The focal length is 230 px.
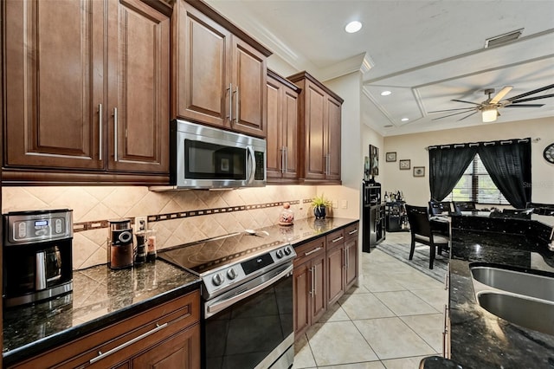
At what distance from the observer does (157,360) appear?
3.39 ft

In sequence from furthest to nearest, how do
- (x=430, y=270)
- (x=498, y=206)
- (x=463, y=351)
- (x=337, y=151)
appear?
1. (x=498, y=206)
2. (x=430, y=270)
3. (x=337, y=151)
4. (x=463, y=351)

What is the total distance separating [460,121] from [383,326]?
599 centimetres

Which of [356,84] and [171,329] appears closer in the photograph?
[171,329]

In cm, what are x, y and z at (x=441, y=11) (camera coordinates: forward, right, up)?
(223, 158, 166)

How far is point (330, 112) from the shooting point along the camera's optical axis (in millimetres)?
2980

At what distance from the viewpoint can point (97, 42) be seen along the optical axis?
1.11m

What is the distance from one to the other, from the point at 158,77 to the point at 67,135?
58 cm

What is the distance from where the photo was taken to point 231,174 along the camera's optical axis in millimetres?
1684

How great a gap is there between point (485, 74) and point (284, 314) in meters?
4.40

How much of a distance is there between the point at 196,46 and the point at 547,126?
7555 mm

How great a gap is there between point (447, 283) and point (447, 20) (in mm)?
2615

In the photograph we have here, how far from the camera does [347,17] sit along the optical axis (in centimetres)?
230

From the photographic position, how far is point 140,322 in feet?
3.21

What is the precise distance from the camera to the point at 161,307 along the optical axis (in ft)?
3.42

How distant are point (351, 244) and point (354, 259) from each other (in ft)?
0.85

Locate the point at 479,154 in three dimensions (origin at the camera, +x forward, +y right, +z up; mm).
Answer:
(5879, 5128, 758)

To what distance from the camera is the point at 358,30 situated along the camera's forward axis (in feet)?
8.21

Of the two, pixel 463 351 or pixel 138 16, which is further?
pixel 138 16

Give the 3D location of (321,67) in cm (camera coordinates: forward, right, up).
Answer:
(331, 64, 167)

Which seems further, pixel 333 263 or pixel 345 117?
pixel 345 117

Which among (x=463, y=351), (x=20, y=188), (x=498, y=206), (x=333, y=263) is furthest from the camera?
(x=498, y=206)

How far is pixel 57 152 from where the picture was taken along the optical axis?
1.00m
